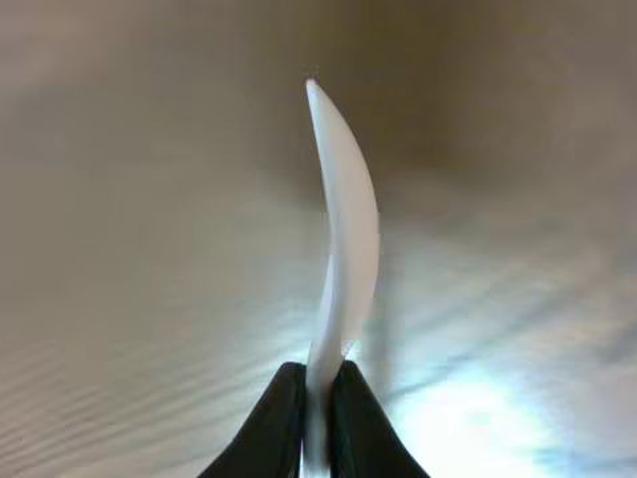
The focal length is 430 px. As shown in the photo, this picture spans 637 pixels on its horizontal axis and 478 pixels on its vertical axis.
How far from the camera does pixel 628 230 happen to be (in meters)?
0.133

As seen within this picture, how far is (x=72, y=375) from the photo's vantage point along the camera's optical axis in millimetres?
187

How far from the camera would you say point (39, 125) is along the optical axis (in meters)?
0.168

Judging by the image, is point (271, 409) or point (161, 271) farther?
point (161, 271)

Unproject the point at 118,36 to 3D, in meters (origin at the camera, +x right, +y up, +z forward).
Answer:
(-0.073, 0.074, 0.155)

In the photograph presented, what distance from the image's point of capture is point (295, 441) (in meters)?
0.075

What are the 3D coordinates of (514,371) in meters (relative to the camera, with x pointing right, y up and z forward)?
(0.067, -0.045, 0.148)

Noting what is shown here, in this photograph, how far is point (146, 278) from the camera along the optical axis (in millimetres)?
171

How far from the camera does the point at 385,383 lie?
0.519 feet

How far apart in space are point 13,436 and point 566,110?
265 mm

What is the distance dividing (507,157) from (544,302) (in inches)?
1.94

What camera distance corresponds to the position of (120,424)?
18.6cm

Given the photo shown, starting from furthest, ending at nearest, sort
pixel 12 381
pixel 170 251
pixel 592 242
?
pixel 12 381
pixel 170 251
pixel 592 242

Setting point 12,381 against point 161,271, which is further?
point 12,381

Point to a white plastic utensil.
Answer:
(344, 225)

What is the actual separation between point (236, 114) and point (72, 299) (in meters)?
0.106

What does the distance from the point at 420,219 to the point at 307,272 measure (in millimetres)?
44

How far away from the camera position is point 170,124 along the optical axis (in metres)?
0.157
